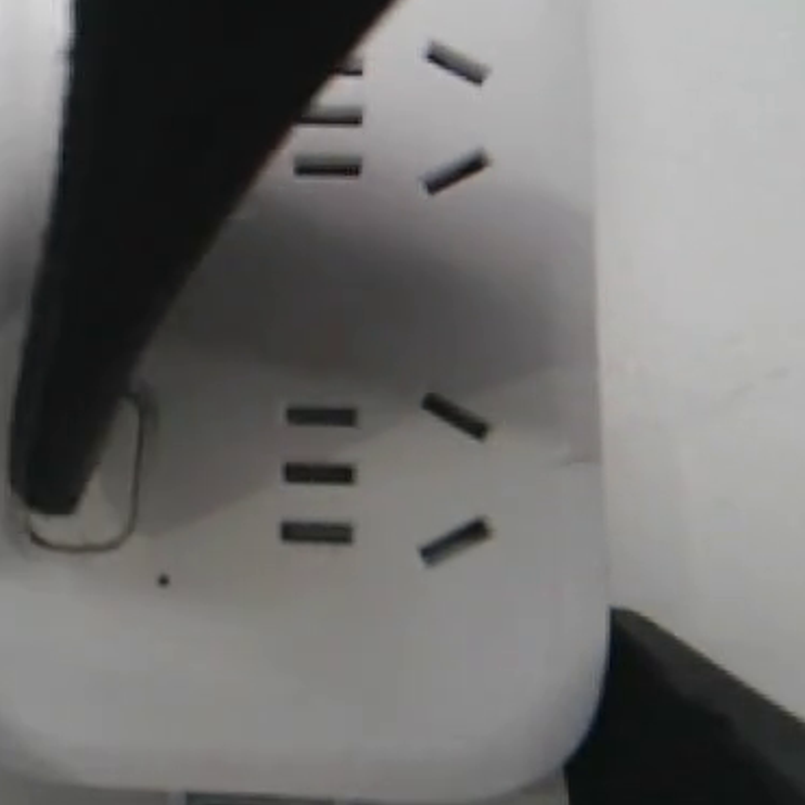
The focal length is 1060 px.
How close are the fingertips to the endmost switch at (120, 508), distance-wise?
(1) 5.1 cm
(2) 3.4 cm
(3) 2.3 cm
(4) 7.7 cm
2
